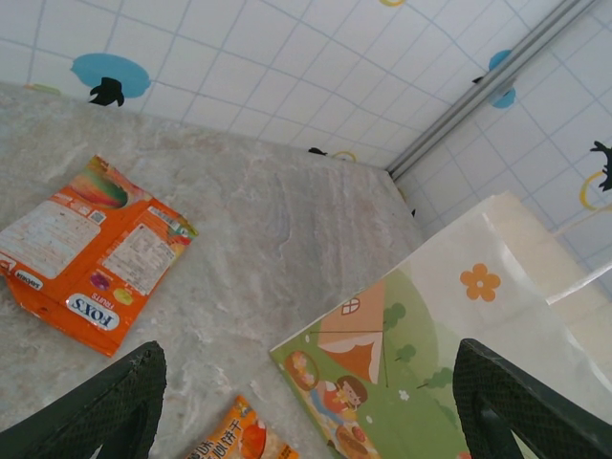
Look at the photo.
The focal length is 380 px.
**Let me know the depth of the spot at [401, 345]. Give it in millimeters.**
It's 295 millimeters away.

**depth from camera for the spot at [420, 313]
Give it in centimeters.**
28.3 centimeters, roughly.

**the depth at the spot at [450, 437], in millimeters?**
I'd say 282 millimeters.

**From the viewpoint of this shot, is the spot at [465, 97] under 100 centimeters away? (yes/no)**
yes

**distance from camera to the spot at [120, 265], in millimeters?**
343 millimeters or so.

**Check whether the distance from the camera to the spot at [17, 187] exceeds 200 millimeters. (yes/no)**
yes

